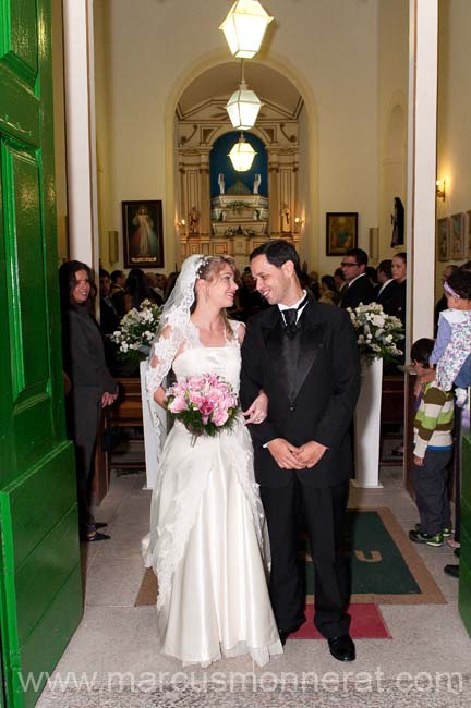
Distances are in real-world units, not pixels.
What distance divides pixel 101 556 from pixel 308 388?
2436mm

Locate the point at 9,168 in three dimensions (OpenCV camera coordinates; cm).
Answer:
(-93, -76, 306)

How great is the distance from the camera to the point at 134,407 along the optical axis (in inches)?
284

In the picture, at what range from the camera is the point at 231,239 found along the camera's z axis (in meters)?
23.5

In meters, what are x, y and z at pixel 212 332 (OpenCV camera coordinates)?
(-0.14, -0.12, 4.38)

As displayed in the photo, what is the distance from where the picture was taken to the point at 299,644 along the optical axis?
387cm

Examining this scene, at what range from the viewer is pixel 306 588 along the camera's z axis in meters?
4.73

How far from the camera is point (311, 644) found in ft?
12.7

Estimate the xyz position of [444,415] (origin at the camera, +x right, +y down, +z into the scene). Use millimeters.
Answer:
(1452, 428, 5188)

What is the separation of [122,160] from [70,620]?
12941 mm

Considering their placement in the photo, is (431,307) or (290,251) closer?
(290,251)

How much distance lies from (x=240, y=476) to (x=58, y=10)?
17.4 feet

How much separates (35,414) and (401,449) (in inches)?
217

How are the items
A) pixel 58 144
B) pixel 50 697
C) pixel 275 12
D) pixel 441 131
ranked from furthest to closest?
pixel 275 12, pixel 441 131, pixel 58 144, pixel 50 697

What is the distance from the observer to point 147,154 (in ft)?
51.0

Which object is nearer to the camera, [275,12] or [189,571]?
[189,571]

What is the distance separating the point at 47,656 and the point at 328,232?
13.6 m

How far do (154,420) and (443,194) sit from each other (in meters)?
8.48

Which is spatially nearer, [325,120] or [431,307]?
[431,307]

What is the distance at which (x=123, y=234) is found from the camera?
1545 centimetres

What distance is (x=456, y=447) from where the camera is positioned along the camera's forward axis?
18.4 ft

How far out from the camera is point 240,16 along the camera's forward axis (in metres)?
9.23

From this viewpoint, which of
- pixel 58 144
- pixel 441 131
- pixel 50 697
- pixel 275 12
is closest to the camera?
pixel 50 697
